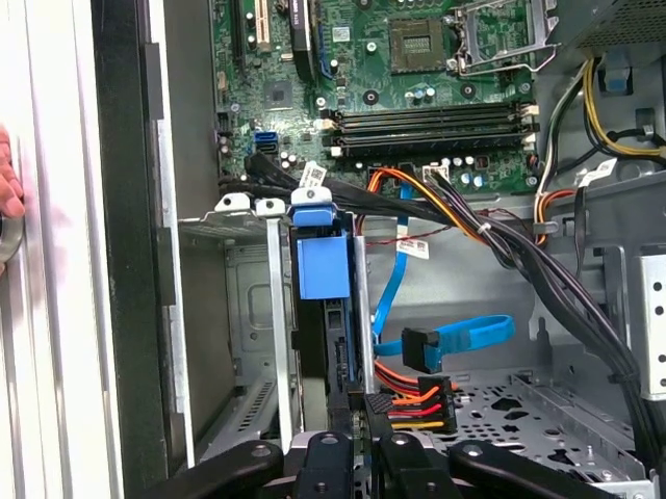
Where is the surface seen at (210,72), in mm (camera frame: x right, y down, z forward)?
(-92, -140, 316)

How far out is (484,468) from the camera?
9.8 centimetres

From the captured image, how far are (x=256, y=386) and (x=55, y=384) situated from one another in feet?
0.58

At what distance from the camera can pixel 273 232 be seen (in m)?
0.18

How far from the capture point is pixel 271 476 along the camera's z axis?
3.97 inches

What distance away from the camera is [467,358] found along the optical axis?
335 millimetres

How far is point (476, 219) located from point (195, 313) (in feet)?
0.60

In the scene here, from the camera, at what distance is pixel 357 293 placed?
0.19 metres

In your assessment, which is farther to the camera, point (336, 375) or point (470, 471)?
point (336, 375)

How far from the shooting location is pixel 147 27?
0.17 m

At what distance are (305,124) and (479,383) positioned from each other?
24.6cm

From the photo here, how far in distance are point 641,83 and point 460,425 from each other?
11.93 inches

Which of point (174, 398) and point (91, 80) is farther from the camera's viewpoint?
point (91, 80)

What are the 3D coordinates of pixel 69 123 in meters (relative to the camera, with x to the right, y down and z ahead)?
(-0.219, -0.110, 0.342)

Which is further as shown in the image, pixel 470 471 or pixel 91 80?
pixel 91 80

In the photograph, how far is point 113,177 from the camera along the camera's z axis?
16.3 centimetres

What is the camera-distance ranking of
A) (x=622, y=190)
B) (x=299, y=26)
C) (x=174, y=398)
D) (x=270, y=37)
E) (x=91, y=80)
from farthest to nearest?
(x=91, y=80) > (x=270, y=37) > (x=299, y=26) > (x=622, y=190) > (x=174, y=398)

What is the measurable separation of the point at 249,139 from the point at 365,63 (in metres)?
0.11

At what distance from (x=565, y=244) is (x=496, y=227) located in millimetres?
51

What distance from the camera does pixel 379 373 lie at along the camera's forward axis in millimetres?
196

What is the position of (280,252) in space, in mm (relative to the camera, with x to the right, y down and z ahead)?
(-22, -1, 182)

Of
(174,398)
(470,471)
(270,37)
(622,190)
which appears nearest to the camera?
(470,471)

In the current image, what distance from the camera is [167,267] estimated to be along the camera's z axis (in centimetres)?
16.8
